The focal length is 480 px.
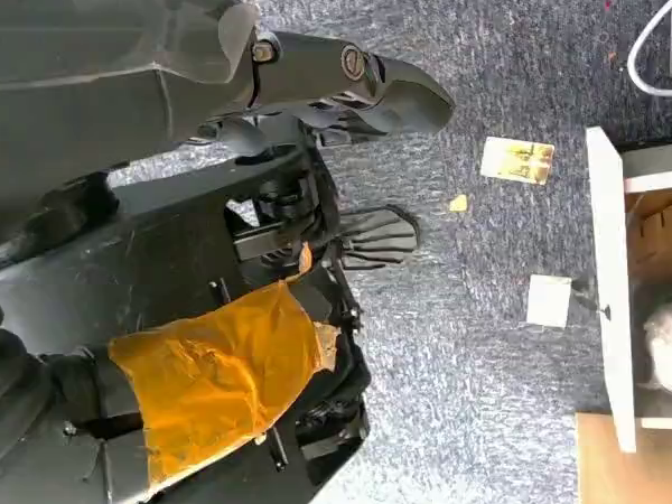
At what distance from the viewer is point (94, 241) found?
0.771 ft

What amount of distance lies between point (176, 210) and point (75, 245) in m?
0.054

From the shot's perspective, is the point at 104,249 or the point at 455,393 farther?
the point at 455,393

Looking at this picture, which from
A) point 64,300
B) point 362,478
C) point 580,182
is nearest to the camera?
point 64,300

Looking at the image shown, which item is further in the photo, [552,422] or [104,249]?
[552,422]

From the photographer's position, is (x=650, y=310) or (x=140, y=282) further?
(x=650, y=310)

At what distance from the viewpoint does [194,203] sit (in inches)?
10.59

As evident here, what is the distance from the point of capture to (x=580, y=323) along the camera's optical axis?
2.222ft

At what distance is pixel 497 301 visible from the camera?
70.3 cm

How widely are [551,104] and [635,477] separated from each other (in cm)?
50.2

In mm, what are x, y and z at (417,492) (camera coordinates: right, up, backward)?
(161, -477, -948)

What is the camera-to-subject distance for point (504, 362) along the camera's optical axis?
74.7cm

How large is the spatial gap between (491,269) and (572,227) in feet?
0.392

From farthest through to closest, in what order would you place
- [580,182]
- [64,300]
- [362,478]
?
1. [362,478]
2. [580,182]
3. [64,300]

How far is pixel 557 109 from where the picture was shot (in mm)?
563

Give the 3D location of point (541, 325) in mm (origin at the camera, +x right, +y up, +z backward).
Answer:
(299, -107, -699)

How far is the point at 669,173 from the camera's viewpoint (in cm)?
45.5

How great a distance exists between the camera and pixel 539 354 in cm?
72.1

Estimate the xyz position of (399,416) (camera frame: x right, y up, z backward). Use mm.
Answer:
(114, -297, -869)

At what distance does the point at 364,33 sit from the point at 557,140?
0.877 feet

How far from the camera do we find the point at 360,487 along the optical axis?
100.3 cm

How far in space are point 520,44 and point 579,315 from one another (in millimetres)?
373

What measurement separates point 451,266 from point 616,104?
28.5cm
